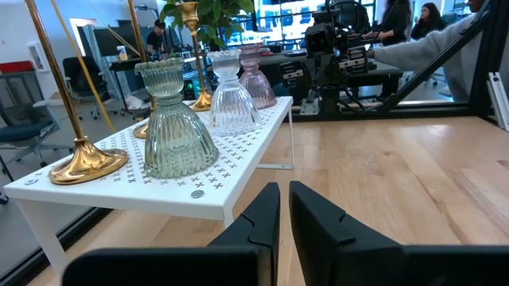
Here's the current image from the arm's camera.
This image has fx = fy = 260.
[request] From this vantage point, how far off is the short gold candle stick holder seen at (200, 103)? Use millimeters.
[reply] 422
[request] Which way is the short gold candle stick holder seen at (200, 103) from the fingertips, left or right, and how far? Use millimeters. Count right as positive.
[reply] -103
